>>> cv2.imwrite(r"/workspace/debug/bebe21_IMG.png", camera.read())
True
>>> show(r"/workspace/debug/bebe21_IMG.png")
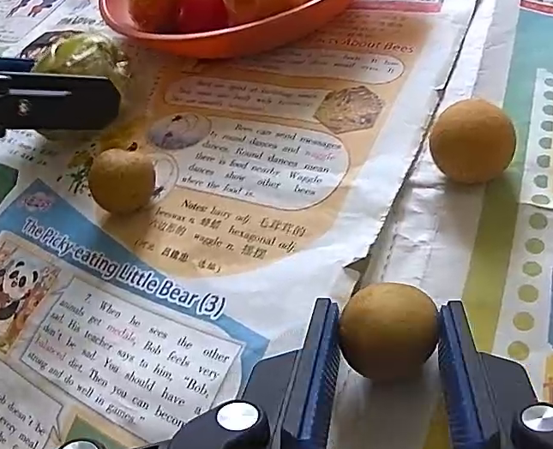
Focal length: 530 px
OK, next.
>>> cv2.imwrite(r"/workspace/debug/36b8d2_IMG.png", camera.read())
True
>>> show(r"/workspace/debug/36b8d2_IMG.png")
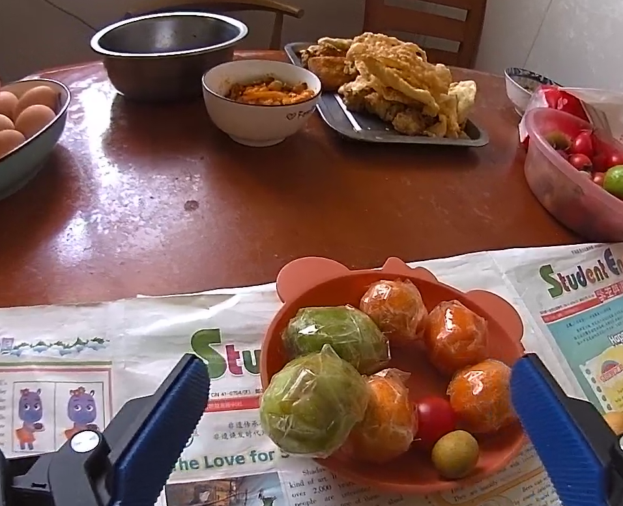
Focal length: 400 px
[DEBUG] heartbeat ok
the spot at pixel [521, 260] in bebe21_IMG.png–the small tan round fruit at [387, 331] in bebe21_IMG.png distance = 52 mm.
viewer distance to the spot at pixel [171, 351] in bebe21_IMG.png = 145 mm.
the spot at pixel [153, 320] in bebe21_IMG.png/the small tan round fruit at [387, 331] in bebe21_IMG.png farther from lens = The spot at pixel [153, 320] in bebe21_IMG.png.
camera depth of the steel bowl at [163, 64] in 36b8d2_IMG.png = 355 mm.
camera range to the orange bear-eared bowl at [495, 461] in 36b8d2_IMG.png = 172 mm.
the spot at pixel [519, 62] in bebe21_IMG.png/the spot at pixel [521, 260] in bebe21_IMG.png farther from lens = The spot at pixel [519, 62] in bebe21_IMG.png.
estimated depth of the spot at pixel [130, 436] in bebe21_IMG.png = 132 mm.
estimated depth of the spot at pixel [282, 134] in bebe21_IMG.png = 187 mm.
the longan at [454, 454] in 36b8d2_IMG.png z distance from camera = 164 mm.
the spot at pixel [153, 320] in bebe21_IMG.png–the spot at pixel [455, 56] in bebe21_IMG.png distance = 149 mm.
